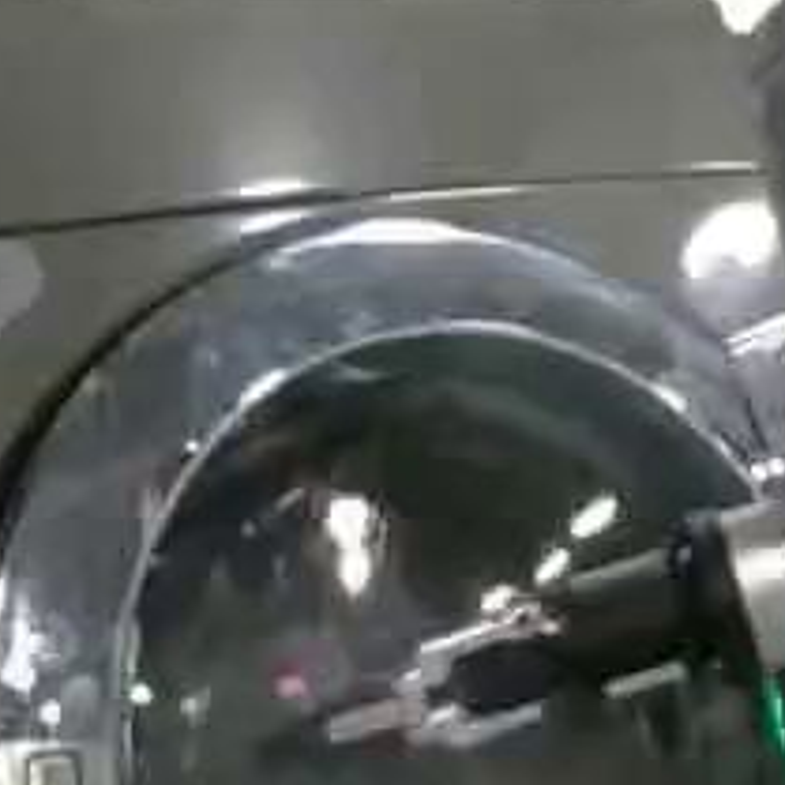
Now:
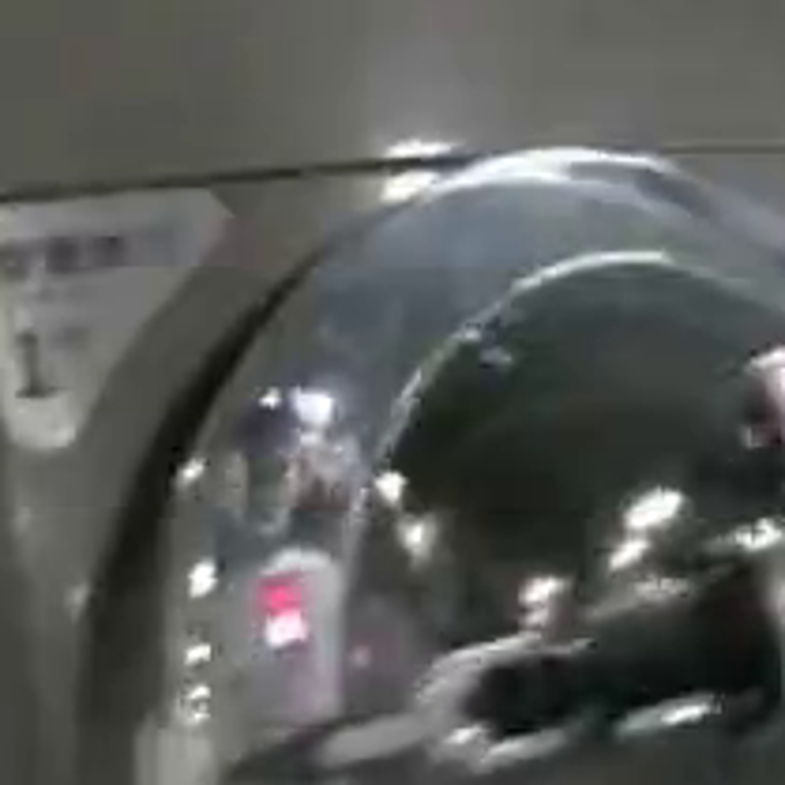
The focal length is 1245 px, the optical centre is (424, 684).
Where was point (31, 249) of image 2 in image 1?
out of view
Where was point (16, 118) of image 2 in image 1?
out of view
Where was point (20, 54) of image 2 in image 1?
out of view
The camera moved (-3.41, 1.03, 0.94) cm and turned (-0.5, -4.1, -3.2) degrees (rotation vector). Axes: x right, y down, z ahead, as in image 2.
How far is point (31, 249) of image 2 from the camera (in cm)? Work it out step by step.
Match in image 1: out of view, so can't triangulate
Estimated depth: about 60.7 cm
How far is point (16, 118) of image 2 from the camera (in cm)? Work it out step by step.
Match in image 1: out of view, so can't triangulate
Estimated depth: about 61.4 cm
